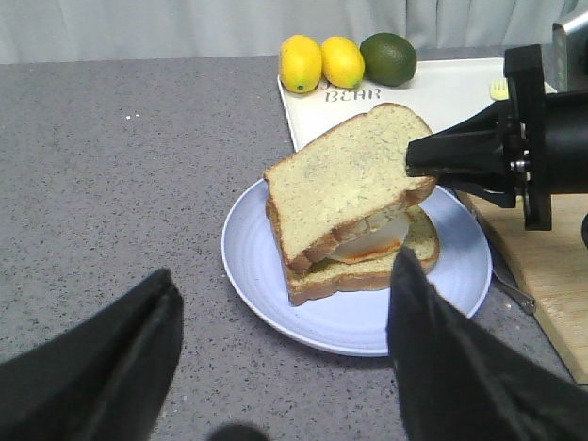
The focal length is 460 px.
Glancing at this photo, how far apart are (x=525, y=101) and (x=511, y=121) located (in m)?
0.022

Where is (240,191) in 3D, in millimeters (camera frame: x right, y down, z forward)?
(-57, -31, 489)

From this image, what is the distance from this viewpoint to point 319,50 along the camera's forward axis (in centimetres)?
62.3

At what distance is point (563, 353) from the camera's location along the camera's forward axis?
34.2cm

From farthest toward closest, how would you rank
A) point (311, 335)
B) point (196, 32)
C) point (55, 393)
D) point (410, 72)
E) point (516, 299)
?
point (196, 32)
point (410, 72)
point (516, 299)
point (311, 335)
point (55, 393)

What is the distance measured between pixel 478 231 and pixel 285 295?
177 millimetres

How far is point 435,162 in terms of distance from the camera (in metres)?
0.319

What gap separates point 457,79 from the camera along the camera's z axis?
67.8 cm

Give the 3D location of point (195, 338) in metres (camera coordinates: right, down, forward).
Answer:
(-0.075, 0.090, 0.358)

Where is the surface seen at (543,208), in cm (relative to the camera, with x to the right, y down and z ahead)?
(16.3, -0.8, 30.4)

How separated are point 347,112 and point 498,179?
321 mm

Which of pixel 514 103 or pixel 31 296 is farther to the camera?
pixel 31 296

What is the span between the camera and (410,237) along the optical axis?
0.407 metres

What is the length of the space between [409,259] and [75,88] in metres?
0.661

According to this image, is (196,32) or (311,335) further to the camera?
(196,32)

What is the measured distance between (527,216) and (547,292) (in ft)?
0.286

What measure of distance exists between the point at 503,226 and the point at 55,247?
0.412 meters

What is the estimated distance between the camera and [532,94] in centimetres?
26.2

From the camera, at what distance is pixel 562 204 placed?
455 millimetres

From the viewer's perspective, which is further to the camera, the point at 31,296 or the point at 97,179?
the point at 97,179

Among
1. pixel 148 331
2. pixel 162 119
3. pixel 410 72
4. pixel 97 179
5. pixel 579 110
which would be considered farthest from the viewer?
pixel 410 72

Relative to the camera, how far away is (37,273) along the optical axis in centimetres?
40.1

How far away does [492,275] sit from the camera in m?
0.406
